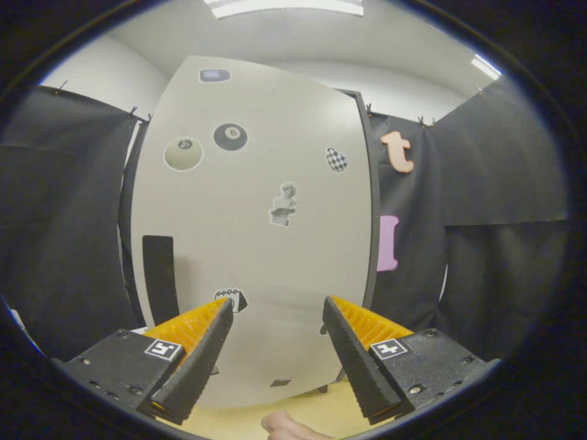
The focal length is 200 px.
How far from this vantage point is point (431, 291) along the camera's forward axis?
0.849 metres

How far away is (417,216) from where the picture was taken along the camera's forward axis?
0.888 metres

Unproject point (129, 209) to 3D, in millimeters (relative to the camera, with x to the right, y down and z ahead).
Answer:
(-861, -72, 776)

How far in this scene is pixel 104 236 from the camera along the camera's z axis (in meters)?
0.651

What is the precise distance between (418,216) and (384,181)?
284 millimetres

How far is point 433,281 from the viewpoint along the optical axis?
0.851m

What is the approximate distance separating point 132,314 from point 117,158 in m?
1.060

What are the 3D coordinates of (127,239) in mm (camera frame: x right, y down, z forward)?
(-876, 115, 765)

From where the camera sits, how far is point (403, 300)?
0.879 m

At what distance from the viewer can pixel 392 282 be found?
0.893 metres

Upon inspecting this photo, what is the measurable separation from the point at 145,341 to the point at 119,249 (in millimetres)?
1136

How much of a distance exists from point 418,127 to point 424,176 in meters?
0.381

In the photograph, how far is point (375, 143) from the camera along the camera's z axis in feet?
3.030

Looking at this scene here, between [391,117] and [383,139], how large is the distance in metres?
0.219

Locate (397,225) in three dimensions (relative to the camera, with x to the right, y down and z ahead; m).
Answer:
(0.533, 0.028, 0.902)

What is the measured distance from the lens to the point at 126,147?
76.2cm

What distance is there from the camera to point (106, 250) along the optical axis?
65.2 centimetres

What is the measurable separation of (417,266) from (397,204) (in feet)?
1.300
